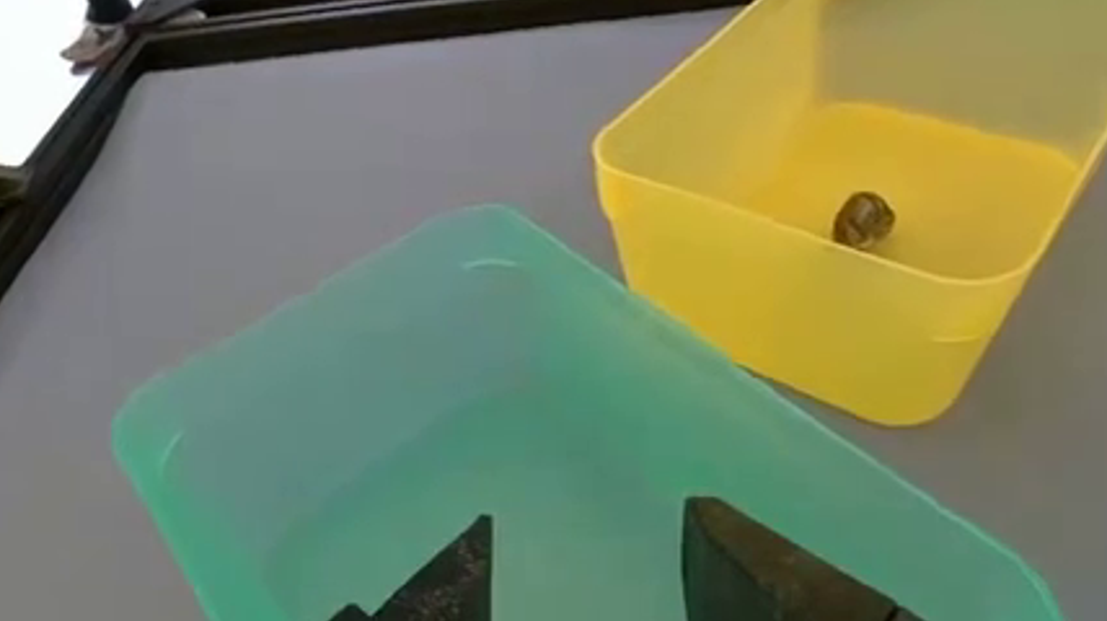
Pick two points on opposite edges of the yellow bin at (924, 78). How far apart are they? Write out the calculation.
True size ≈ 13.7 cm
Opposite edges: (728, 26), (1056, 224)
Apparent size = sqrt((1056 - 728)^2 + (224 - 26)^2) = 383 px
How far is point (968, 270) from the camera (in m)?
0.286
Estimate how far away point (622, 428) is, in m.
0.244
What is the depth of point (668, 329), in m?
0.202
